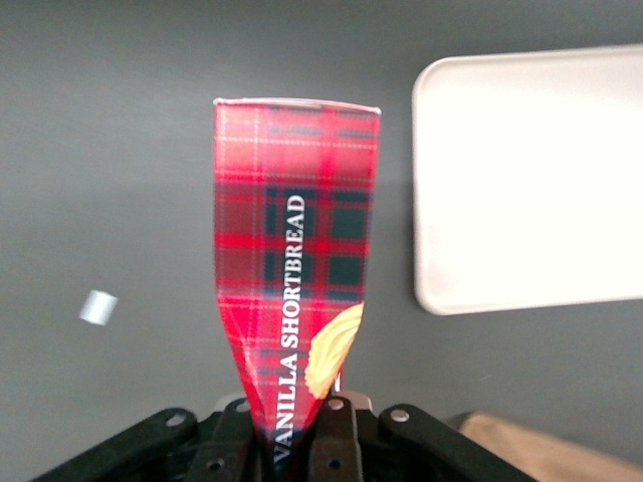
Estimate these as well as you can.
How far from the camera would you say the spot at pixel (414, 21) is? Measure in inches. The spot at pixel (414, 21) sits about 14.6 in away.
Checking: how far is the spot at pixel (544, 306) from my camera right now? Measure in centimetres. Roughly 44.4 cm from the viewpoint.
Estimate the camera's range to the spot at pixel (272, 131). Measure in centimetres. Estimated at 8.6 cm.
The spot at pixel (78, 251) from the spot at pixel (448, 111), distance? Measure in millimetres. ~404 mm
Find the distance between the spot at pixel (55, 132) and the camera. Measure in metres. It's 0.375 m away.
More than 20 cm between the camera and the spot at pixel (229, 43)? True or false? true
